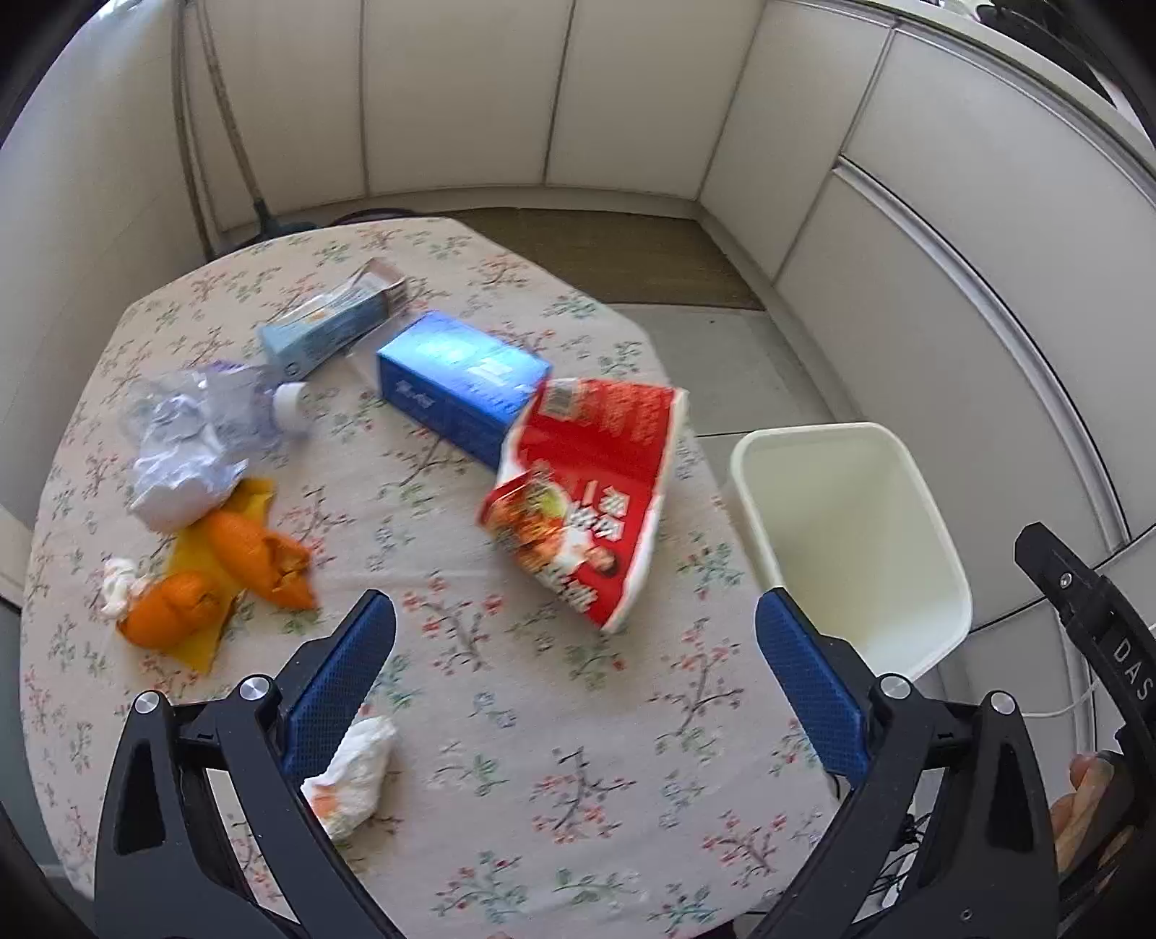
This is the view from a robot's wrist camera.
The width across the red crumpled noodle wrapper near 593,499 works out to 9.0cm.
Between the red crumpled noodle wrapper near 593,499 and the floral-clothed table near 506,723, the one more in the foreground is the floral-clothed table.
